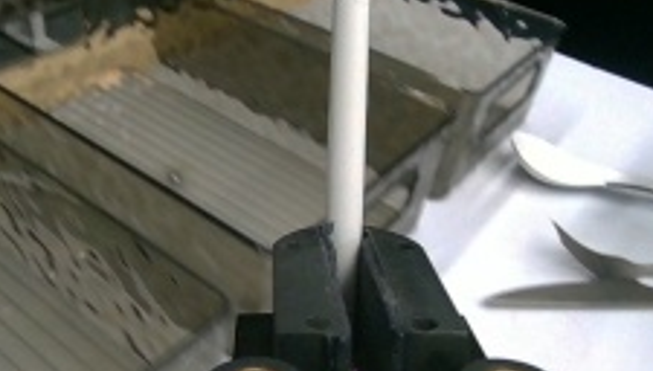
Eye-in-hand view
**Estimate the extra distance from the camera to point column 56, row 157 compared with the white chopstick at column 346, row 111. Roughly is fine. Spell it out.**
One hundred seventy-three millimetres

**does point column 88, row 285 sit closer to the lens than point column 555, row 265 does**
Yep

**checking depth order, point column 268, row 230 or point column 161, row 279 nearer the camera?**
Point column 161, row 279

